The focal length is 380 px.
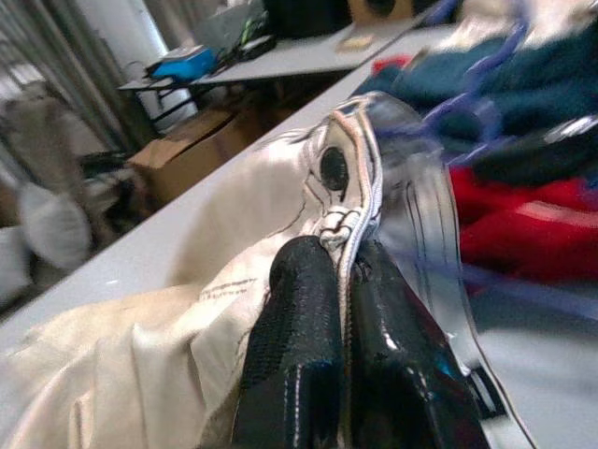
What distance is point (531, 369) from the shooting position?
261 mm

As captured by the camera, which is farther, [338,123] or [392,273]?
[338,123]

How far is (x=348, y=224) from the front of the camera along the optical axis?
0.085 meters

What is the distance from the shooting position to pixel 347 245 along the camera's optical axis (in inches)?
3.21

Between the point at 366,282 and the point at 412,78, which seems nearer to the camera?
the point at 366,282

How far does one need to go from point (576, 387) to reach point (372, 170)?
0.828 feet

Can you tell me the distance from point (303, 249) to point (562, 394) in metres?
0.259

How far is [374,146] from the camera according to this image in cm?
9.5

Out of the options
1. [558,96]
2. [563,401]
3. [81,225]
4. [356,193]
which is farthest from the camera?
[81,225]

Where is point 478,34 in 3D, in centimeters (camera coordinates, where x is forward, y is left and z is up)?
(63.0, -29.8, 31.9)

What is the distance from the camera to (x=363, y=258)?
0.078 metres

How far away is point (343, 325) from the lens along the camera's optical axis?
2.71 inches

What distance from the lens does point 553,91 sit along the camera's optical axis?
357 mm

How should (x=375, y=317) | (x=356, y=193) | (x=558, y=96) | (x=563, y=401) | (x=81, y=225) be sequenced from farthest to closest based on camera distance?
(x=81, y=225) → (x=558, y=96) → (x=563, y=401) → (x=356, y=193) → (x=375, y=317)

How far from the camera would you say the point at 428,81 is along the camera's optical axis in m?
0.444

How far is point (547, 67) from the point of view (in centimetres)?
36.6

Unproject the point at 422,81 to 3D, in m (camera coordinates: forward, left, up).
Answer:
(0.448, -0.144, 0.169)

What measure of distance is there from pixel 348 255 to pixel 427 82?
0.427 metres

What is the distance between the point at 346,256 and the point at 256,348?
2.7 cm

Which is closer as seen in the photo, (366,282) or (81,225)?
(366,282)

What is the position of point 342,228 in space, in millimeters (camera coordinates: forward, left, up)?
(84, -9, -1)

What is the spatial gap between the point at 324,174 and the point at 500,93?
366mm
